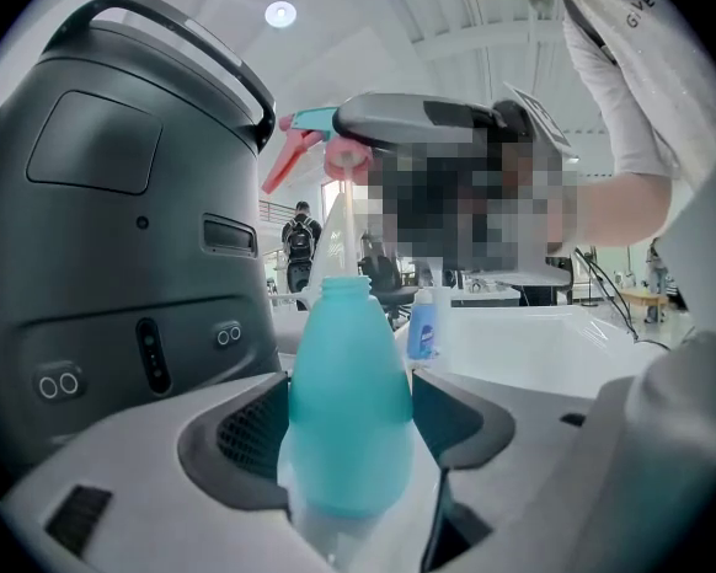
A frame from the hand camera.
Depth reading at the spot at pixel (198, 363)?
Estimated at 0.190 metres.

Which one is less deep in the scene, the spot at pixel (439, 127) or the spot at pixel (386, 295)?
That's the spot at pixel (439, 127).

How far away does the small bottle located at (426, 328) sit from the point where this was shot?
Around 0.286 metres.

How far apart, point to point, are the spot at pixel (197, 316) and the teal spray bottle located at (346, 390)?
Looks like 0.243 metres.

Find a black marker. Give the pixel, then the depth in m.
I don't see the black marker anywhere in the frame.

